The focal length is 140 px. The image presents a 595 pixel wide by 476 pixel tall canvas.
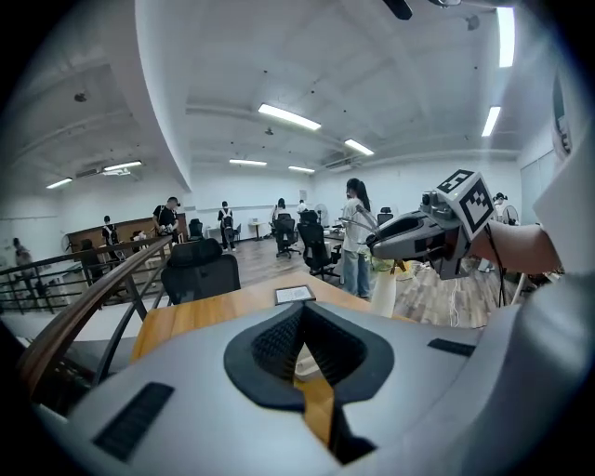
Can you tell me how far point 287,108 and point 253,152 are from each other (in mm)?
2343

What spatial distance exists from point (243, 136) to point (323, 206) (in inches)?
173.45

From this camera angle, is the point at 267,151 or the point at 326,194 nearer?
the point at 267,151

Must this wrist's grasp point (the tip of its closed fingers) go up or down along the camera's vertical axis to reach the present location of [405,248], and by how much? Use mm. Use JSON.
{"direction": "up", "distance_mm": 38}

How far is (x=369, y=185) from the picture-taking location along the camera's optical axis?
4829mm

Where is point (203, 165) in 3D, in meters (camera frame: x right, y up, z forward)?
(-3.498, 2.601, 4.244)

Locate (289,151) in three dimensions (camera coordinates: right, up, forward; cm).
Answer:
(-34.6, 322.2, 484.8)

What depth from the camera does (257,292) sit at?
75.7 cm

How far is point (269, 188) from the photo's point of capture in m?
5.868

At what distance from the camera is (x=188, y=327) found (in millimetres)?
437

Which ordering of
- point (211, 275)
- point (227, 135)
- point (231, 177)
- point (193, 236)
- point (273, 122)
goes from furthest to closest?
1. point (231, 177)
2. point (193, 236)
3. point (227, 135)
4. point (273, 122)
5. point (211, 275)

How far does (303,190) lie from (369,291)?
588.8cm

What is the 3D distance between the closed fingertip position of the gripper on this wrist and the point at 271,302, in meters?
0.640

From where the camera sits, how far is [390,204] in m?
4.392

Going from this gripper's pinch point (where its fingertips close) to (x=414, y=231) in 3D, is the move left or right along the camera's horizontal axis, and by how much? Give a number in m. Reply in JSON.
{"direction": "right", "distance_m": 0.134}

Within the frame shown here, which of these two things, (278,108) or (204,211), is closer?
(278,108)

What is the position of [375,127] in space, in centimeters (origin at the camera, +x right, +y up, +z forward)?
(223.1, 316.6, 320.6)

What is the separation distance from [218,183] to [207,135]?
6.563ft

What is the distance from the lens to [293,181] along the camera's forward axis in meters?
6.393

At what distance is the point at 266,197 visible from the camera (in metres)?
5.902

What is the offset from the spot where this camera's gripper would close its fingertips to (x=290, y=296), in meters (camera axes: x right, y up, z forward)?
(-0.051, -0.264, 0.593)

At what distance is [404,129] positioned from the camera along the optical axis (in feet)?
9.896

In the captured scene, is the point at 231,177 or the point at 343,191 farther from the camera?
the point at 343,191

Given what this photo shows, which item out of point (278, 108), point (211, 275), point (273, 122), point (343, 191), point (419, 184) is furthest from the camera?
point (343, 191)

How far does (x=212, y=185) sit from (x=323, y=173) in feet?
15.539

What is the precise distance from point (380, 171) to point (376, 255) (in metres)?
5.691

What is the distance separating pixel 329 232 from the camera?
7.887 feet
